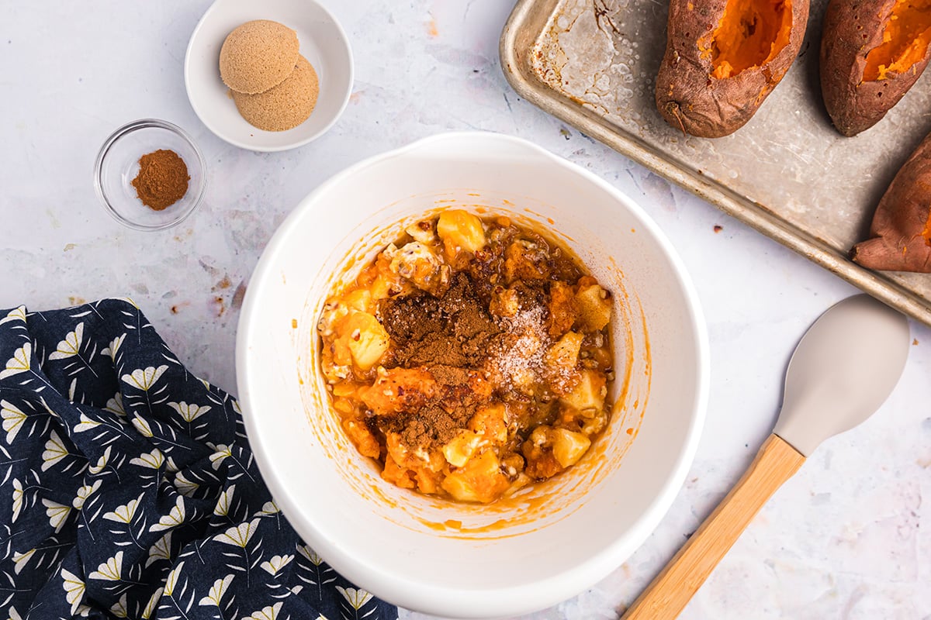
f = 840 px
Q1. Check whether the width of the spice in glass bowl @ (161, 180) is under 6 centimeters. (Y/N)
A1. Y.

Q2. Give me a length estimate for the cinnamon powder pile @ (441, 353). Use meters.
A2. I'd guess 0.086 meters.

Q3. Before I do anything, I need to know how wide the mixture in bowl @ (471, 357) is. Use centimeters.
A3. About 14.4 centimeters across.

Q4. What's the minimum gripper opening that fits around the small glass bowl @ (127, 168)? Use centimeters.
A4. Looks like 6.3 centimeters.

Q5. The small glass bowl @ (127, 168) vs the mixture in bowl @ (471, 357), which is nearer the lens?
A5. That's the mixture in bowl.

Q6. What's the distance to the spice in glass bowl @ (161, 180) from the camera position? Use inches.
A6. Maybe 18.4 inches.

